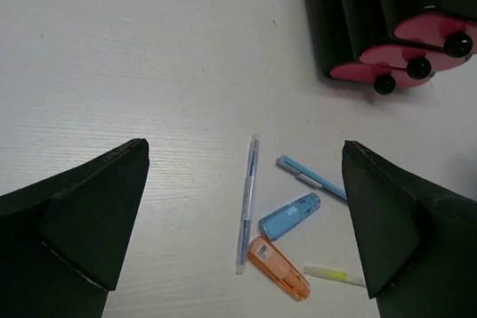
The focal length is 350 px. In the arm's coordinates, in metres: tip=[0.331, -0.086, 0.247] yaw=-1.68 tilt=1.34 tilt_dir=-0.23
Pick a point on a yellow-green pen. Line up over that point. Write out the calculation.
Yellow-green pen: at (317, 272)
Going straight down, the gripper lands at: (141, 213)
Error right in the image ~ 0.204 m
Error up in the image ~ -0.052 m
Image right, in the arm's axes = (cos(yaw), sin(yaw)) = (cos(-1.68), sin(-1.68)) = (-0.109, -0.994)
Image up, in the arm's axes = (-sin(yaw), cos(yaw)) = (0.994, -0.109)
Move = error right * image right + error up * image up = 0.204 * (-0.109, -0.994) + (-0.052) * (0.994, -0.109) = (-0.074, -0.197) m
Goal = tip + move = (0.331, -0.086) + (-0.074, -0.197) = (0.257, -0.283) m
Length of the move = sqrt((-0.074)**2 + (-0.197)**2) = 0.210 m
Lined up before the move (within 0.02 m)? 0.210 >= 0.02, so no
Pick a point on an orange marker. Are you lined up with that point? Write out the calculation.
Orange marker: at (265, 256)
Going straight down, the gripper lands at: (141, 213)
Error right in the image ~ 0.131 m
Error up in the image ~ -0.036 m
Image right, in the arm's axes = (cos(yaw), sin(yaw)) = (cos(-1.68), sin(-1.68)) = (-0.109, -0.994)
Image up, in the arm's axes = (-sin(yaw), cos(yaw)) = (0.994, -0.109)
Move = error right * image right + error up * image up = 0.131 * (-0.109, -0.994) + (-0.036) * (0.994, -0.109) = (-0.050, -0.126) m
Goal = tip + move = (0.331, -0.086) + (-0.050, -0.126) = (0.281, -0.212) m
Length of the move = sqrt((-0.050)**2 + (-0.126)**2) = 0.136 m
Lined up (within 0.02 m)? 0.136 >= 0.02, so no
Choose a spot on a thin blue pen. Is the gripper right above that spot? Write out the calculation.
Thin blue pen: at (254, 150)
Going straight down, the gripper lands at: (141, 213)
Error right in the image ~ 0.119 m
Error up in the image ~ 0.080 m
Image right, in the arm's axes = (cos(yaw), sin(yaw)) = (cos(-1.68), sin(-1.68)) = (-0.109, -0.994)
Image up, in the arm's axes = (-sin(yaw), cos(yaw)) = (0.994, -0.109)
Move = error right * image right + error up * image up = 0.119 * (-0.109, -0.994) + 0.080 * (0.994, -0.109) = (0.067, -0.127) m
Goal = tip + move = (0.331, -0.086) + (0.067, -0.127) = (0.398, -0.213) m
Length of the move = sqrt(0.067**2 + (-0.127)**2) = 0.144 m
Lined up (within 0.02 m)? 0.144 >= 0.02, so no
